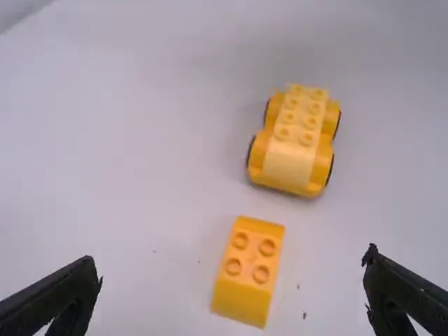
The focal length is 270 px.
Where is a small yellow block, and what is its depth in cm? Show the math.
Pixel: (248, 269)
Edge pixels: (236, 320), (258, 220)
Size in the image = sqrt((258 - 236)^2 + (320 - 220)^2) = 102 px
Real size: about 5.8 cm
Distance = focal length * real size / size in the image = 270 * 5.8 / 102 = 15.4 cm
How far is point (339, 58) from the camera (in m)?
0.30
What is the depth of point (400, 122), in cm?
24.4
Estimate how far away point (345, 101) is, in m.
0.26
